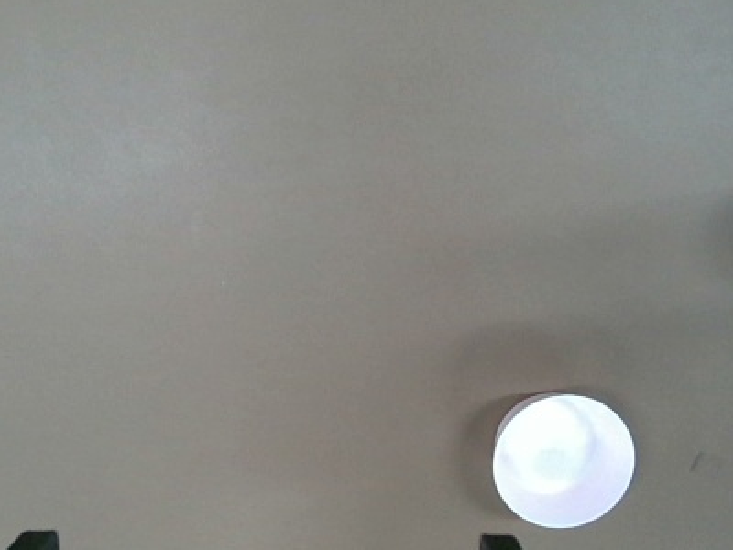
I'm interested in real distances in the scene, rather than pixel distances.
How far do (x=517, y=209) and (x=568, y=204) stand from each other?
4.4cm

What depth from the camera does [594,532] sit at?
66.5cm

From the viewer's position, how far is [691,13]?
0.605 m

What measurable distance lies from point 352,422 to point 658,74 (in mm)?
393

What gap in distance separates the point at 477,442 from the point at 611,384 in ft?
0.425

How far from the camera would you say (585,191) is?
24.45 inches

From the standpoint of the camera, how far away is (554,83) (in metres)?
0.608

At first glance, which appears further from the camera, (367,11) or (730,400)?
(730,400)

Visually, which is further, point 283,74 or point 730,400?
point 730,400

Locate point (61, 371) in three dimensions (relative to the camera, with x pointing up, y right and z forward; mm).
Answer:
(-87, -277, 622)

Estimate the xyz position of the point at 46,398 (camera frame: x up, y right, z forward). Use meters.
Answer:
(-0.113, -0.293, 0.625)

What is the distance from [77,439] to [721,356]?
23.02 inches

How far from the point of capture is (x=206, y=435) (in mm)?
636

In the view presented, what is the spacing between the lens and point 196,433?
2.085ft

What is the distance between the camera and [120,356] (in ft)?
2.043

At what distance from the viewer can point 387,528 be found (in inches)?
25.84

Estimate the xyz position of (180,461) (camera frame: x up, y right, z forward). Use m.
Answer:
(-0.172, -0.172, 0.639)

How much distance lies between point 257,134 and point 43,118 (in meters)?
0.184

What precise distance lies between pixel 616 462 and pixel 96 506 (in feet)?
1.561

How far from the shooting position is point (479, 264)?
0.626 m

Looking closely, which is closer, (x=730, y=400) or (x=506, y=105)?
(x=506, y=105)
